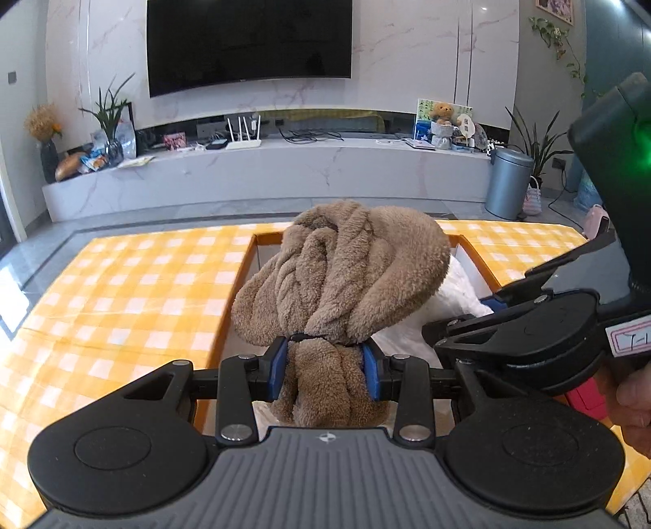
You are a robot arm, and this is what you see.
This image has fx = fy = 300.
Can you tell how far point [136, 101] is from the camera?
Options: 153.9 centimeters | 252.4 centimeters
153.9 centimeters
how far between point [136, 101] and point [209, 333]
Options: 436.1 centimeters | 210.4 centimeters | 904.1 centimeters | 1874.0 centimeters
210.4 centimeters
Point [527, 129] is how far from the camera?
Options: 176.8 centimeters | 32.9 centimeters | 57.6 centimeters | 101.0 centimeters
176.8 centimeters
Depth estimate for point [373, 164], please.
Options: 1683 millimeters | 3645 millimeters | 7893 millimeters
1683 millimeters
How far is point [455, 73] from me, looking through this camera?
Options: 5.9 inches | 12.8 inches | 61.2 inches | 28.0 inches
61.2 inches
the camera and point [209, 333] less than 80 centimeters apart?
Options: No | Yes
Yes
